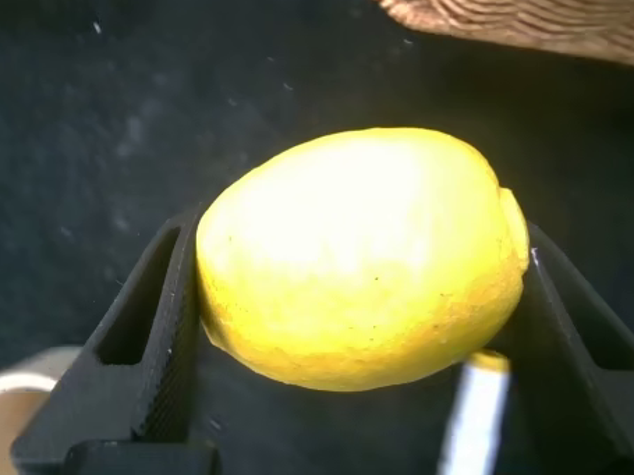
Query: Please tell me the depth of the smooth yellow lemon @ (358, 255) as seen from the camera.
(A) 83 mm
(B) 164 mm
(C) 327 mm
(D) 650 mm
Result: A
Query: Is it pixel (114, 369) or pixel (229, 67) that's closer to the camera?
(A) pixel (114, 369)
(B) pixel (229, 67)
Result: A
Query: Quick one: depth of pixel (59, 205)?
(A) 321 mm
(B) 180 mm
(C) 101 mm
(D) 571 mm
Result: B
Query: How much extra depth does pixel (312, 121) have over pixel (230, 319)?
(A) 151 mm
(B) 83 mm
Result: B
Query: Camera-to-pixel (385, 81) range?
(A) 540 mm
(B) 100 mm
(C) 176 mm
(D) 308 mm
Result: C
Query: Estimate the distance that separates the smooth yellow lemon @ (358, 255) and pixel (230, 319).
(A) 31 mm
(B) 19 mm
Result: A
Query: Check whether the distance from the camera to pixel (151, 194) is below 80 mm.
(A) Yes
(B) No
Result: B
